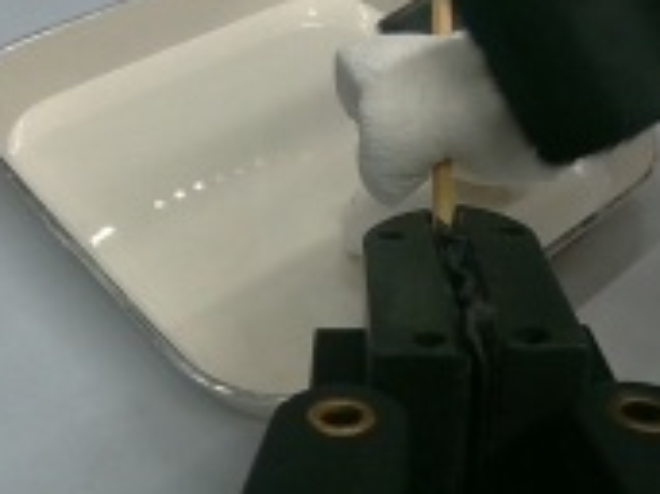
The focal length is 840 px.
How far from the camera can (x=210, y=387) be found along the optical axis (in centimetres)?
16.9

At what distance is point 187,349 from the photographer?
0.19 meters

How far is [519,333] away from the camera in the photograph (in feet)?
0.25

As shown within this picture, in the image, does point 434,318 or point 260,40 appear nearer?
point 434,318

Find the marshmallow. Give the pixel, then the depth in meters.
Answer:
[414,121], 0.094 meters

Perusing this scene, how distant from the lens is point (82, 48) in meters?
0.25

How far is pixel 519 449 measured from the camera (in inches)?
2.98

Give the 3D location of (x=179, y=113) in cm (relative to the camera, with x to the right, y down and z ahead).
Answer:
(-4.5, -4.0, 25.2)

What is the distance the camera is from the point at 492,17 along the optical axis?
0.258 ft

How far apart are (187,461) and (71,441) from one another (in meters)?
0.03

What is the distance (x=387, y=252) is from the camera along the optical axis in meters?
0.10

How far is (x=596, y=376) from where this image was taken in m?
0.08

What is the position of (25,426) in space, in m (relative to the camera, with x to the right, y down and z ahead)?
(-0.065, 0.038, 0.181)

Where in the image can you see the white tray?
(125, 121)

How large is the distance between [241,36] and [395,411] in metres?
0.23

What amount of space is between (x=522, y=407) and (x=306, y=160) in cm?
17.1

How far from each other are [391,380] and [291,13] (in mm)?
233

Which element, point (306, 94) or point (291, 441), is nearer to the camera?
point (291, 441)

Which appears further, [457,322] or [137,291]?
[137,291]
